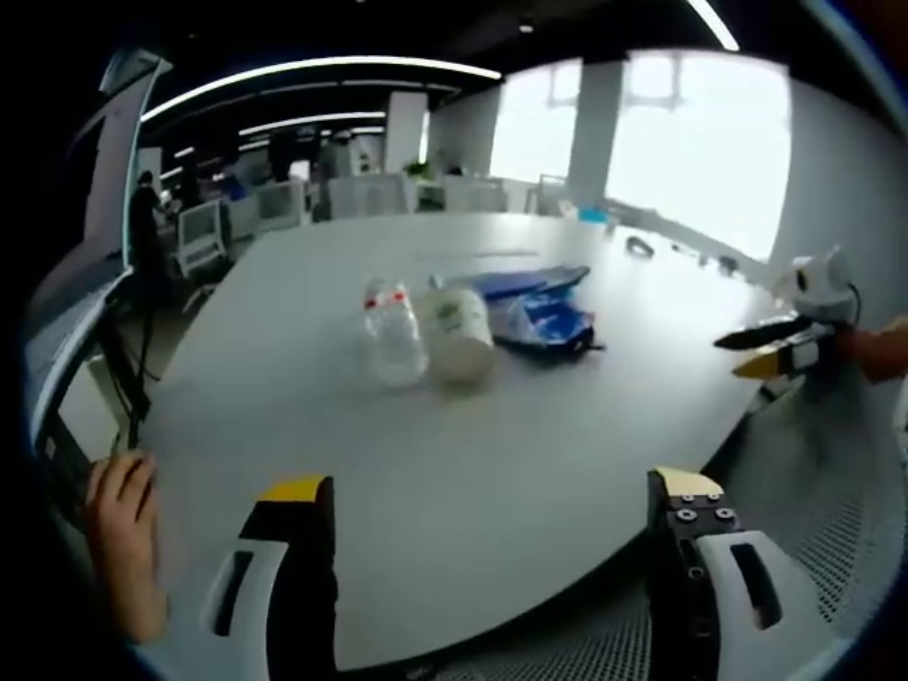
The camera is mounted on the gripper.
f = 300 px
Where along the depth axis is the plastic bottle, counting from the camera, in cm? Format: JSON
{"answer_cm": 26}

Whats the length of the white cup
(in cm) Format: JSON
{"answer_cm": 9}

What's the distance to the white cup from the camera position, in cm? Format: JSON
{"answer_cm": 26}

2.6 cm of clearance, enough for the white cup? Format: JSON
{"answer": false}

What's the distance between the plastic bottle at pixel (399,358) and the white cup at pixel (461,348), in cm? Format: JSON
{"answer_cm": 6}

